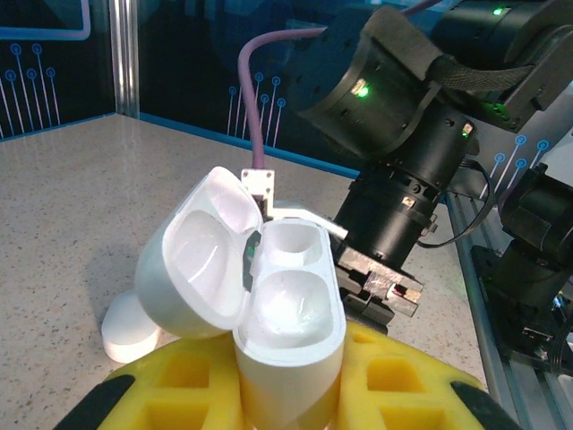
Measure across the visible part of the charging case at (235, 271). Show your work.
Physical size: about 4.3 cm
Opposite edges: (175, 210), (337, 376)
Apparent size = sqrt((337 - 175)^2 + (376 - 210)^2) = 232 px
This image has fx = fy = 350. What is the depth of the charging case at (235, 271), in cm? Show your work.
Distance from the camera = focal length * physical size / apparent size = 350 * 4.3 / 232 = 6.5 cm
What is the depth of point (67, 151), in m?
0.55
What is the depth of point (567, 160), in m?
0.32
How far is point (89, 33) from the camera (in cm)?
67.7
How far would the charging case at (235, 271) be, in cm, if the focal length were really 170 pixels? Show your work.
Distance from the camera = focal length * physical size / apparent size = 170 * 4.3 / 232 = 3.2 cm
